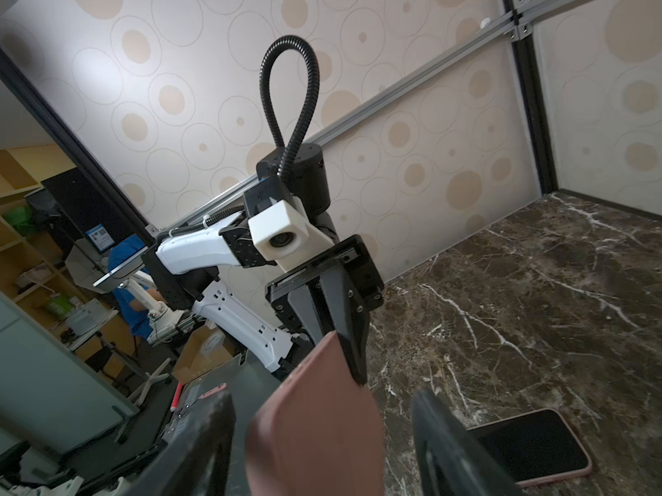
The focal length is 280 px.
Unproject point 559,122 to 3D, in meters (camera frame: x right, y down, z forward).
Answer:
(0.564, -0.292, 0.700)

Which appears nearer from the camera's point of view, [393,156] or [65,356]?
[393,156]

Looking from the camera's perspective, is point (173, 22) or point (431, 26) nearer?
point (173, 22)

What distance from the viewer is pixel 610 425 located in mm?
365

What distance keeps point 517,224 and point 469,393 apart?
0.466 meters

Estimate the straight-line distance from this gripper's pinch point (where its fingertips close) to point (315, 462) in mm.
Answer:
21

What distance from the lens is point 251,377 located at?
776mm

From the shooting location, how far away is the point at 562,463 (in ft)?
1.151

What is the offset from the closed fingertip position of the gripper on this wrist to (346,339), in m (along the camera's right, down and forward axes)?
(0.015, 0.012, 0.107)

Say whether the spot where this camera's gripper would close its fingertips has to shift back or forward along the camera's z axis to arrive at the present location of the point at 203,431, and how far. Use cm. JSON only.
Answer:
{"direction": "back", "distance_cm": 2.1}

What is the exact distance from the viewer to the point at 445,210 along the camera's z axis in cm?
82.1

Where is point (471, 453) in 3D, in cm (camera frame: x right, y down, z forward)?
(3.2, 4.4, 6.4)

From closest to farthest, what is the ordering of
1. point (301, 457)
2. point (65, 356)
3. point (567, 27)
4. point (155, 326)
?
point (301, 457)
point (567, 27)
point (155, 326)
point (65, 356)

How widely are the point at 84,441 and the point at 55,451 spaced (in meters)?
0.236

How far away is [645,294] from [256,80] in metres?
0.831

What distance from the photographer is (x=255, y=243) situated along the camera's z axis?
0.184 meters

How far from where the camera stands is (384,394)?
546mm

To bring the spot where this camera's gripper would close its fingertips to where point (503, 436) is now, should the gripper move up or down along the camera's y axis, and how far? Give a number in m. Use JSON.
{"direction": "down", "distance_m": 0.202}

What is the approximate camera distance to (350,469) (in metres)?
0.124

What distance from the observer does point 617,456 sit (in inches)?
13.49

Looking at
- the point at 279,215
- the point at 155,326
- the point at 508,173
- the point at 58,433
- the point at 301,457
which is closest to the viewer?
the point at 301,457

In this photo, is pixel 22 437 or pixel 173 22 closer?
pixel 173 22

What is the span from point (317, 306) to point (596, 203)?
0.781 meters

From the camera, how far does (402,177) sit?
2.532ft

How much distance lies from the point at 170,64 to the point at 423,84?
0.596 m

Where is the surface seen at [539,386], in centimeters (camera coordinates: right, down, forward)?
(31.8, 19.8, 43.5)

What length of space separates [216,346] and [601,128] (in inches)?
45.05
